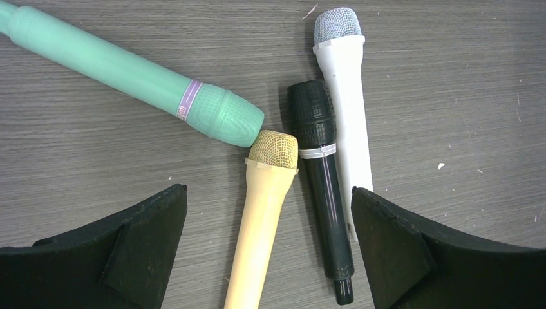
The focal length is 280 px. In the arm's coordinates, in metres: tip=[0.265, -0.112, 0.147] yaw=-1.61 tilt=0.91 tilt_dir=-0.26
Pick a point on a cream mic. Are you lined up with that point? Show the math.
Cream mic: at (272, 160)
Spot straight below the gripper: (233, 174)
Error right in the picture: about 0.026 m
Error up in the picture: about 0.015 m
Picture right, in the arm's axes = (cos(yaw), sin(yaw)) = (cos(-1.61), sin(-1.61)) = (-0.039, -0.999)
Picture up, in the arm's axes = (-sin(yaw), cos(yaw)) = (0.999, -0.039)
Move = error right * picture right + error up * picture up = 0.026 * (-0.039, -0.999) + 0.015 * (0.999, -0.039) = (0.014, -0.027) m
New position = tip + move = (0.265, -0.112) + (0.014, -0.027) = (0.279, -0.139) m
Length of the move = sqrt(0.014^2 + (-0.027)^2) = 0.030 m
Lined up (within 0.02 m)? 0.030 >= 0.02, so no
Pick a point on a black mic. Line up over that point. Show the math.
Black mic: at (310, 102)
Spot straight below the gripper: (233, 174)
Error right in the picture: about 0.062 m
Error up in the picture: about 0.067 m
Picture right, in the arm's axes = (cos(yaw), sin(yaw)) = (cos(-1.61), sin(-1.61)) = (-0.039, -0.999)
Picture up, in the arm's axes = (-sin(yaw), cos(yaw)) = (0.999, -0.039)
Move = error right * picture right + error up * picture up = 0.062 * (-0.039, -0.999) + 0.067 * (0.999, -0.039) = (0.065, -0.065) m
New position = tip + move = (0.265, -0.112) + (0.065, -0.065) = (0.330, -0.177) m
Length of the move = sqrt(0.065^2 + (-0.065)^2) = 0.092 m
Already lined up (within 0.02 m)? 0.092 >= 0.02, so no
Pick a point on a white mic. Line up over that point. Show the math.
White mic: at (338, 49)
Spot straight below the gripper: (233, 174)
Error right in the picture: about 0.088 m
Error up in the picture: about 0.117 m
Picture right, in the arm's axes = (cos(yaw), sin(yaw)) = (cos(-1.61), sin(-1.61)) = (-0.039, -0.999)
Picture up, in the arm's axes = (-sin(yaw), cos(yaw)) = (0.999, -0.039)
Move = error right * picture right + error up * picture up = 0.088 * (-0.039, -0.999) + 0.117 * (0.999, -0.039) = (0.113, -0.092) m
New position = tip + move = (0.265, -0.112) + (0.113, -0.092) = (0.378, -0.204) m
Length of the move = sqrt(0.113^2 + (-0.092)^2) = 0.146 m
Already lined up (within 0.02 m)? 0.146 >= 0.02, so no
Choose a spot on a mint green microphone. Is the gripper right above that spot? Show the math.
Mint green microphone: at (215, 111)
Spot straight below the gripper: (233, 174)
Error right in the picture: about -0.022 m
Error up in the picture: about 0.055 m
Picture right, in the arm's axes = (cos(yaw), sin(yaw)) = (cos(-1.61), sin(-1.61)) = (-0.039, -0.999)
Picture up, in the arm's axes = (-sin(yaw), cos(yaw)) = (0.999, -0.039)
Move = error right * picture right + error up * picture up = -0.022 * (-0.039, -0.999) + 0.055 * (0.999, -0.039) = (0.056, 0.020) m
New position = tip + move = (0.265, -0.112) + (0.056, 0.020) = (0.321, -0.092) m
Length of the move = sqrt(0.056^2 + 0.020^2) = 0.059 m
Lined up (within 0.02 m)? 0.059 >= 0.02, so no
